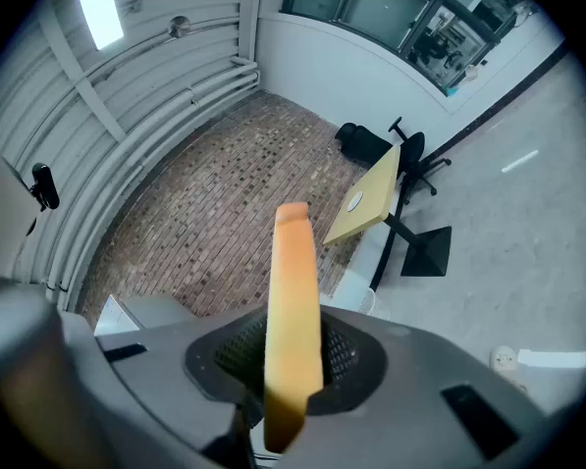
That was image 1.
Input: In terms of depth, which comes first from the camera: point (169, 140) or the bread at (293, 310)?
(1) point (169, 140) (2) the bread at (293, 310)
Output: 2
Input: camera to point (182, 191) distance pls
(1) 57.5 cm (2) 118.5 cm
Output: 2
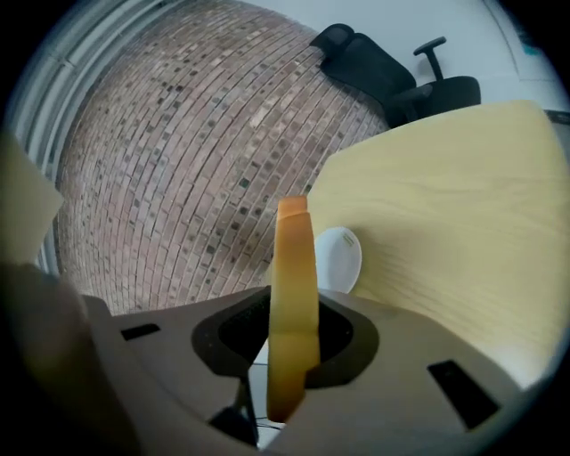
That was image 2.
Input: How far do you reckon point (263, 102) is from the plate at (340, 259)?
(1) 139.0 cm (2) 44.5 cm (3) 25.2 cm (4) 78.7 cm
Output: 4
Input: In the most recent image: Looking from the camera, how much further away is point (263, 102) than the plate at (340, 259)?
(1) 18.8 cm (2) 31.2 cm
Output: 2
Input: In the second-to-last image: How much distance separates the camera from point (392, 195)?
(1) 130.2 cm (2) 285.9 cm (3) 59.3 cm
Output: 3
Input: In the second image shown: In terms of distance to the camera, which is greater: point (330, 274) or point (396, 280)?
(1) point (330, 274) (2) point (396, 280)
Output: 1
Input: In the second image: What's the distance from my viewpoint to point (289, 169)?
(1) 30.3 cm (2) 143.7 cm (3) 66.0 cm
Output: 3
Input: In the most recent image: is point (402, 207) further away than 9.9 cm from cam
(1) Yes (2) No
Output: 1
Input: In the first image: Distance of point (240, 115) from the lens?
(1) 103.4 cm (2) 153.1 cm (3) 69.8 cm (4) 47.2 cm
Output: 2
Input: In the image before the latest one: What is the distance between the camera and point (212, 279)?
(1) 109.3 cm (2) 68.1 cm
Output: 1
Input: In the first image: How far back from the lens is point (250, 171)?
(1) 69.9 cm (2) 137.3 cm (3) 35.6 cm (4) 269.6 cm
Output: 2
